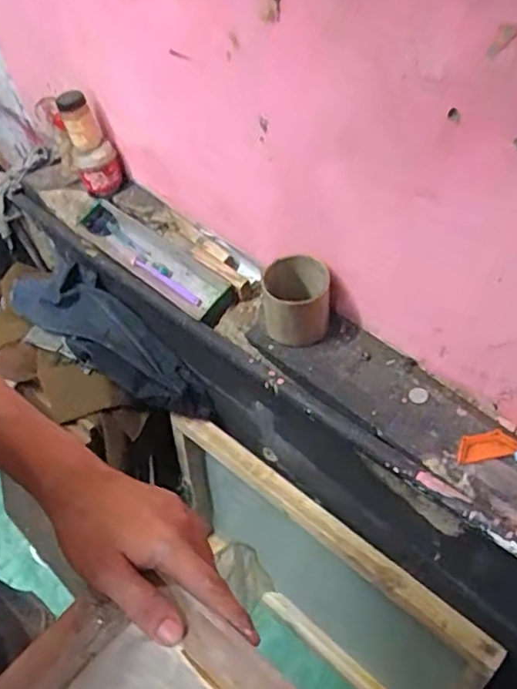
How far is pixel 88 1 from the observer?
908 millimetres

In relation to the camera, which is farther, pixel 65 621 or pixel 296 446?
pixel 296 446

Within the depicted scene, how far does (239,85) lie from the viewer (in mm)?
733

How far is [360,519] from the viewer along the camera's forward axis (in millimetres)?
906

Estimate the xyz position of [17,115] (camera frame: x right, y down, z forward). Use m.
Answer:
(-0.558, -0.528, 1.397)

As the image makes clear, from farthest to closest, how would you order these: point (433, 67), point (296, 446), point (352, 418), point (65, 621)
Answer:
1. point (296, 446)
2. point (352, 418)
3. point (433, 67)
4. point (65, 621)

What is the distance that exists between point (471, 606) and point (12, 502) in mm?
1155

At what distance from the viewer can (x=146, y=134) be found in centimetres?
100.3

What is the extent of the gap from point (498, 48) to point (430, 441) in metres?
0.415

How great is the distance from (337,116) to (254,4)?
0.147m

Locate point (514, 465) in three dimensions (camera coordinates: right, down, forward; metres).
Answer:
(0.288, 0.137, 0.655)

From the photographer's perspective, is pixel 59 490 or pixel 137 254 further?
pixel 137 254

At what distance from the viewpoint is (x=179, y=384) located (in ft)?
3.476

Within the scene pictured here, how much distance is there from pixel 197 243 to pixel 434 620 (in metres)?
0.683

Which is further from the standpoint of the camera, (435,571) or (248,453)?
(248,453)

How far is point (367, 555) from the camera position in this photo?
896 mm

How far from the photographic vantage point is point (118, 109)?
40.62 inches

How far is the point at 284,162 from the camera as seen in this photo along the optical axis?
0.763 meters

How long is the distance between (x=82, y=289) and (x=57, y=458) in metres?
0.810

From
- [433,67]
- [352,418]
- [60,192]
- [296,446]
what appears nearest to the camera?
[433,67]

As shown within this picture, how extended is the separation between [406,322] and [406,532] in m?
0.290

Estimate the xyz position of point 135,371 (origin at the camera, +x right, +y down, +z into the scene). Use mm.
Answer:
(-219, 49, 1056)

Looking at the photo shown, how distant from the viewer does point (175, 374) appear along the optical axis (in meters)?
1.079
